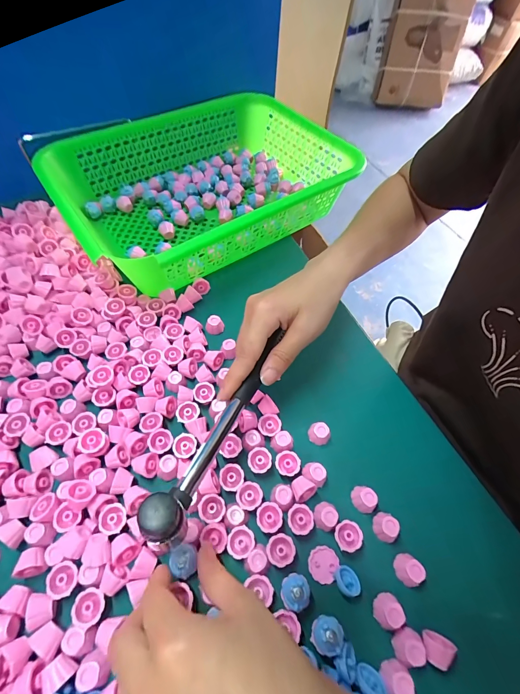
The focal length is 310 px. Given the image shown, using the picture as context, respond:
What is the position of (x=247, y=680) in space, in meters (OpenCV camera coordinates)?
(-0.006, 0.153, 0.143)

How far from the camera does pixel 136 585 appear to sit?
0.711 feet

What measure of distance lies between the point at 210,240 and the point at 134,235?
169 mm

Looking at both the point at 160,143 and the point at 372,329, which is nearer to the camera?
the point at 160,143

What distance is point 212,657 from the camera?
0.147m

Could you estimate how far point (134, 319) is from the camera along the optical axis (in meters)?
0.343

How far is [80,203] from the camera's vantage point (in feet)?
1.372

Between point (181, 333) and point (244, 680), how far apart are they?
26.7 centimetres

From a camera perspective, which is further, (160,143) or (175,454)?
(160,143)

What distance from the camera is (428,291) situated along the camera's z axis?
52.38 inches

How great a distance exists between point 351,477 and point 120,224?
427 mm

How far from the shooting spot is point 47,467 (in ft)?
0.842

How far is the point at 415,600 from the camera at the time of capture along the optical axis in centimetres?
22.9

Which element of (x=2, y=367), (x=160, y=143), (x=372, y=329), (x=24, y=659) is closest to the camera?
(x=24, y=659)

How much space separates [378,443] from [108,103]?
0.730 metres

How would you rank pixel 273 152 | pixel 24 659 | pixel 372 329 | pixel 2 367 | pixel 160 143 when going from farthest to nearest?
pixel 372 329
pixel 273 152
pixel 160 143
pixel 2 367
pixel 24 659

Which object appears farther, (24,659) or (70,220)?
(70,220)

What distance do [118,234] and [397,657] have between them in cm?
51.0

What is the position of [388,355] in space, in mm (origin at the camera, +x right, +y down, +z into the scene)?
(180, 12, 435)

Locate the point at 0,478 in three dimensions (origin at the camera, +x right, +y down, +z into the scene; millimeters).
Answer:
(-210, 106, 252)

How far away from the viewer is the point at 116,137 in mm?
419

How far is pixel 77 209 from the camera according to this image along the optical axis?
417mm

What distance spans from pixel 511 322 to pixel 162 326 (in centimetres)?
30.7
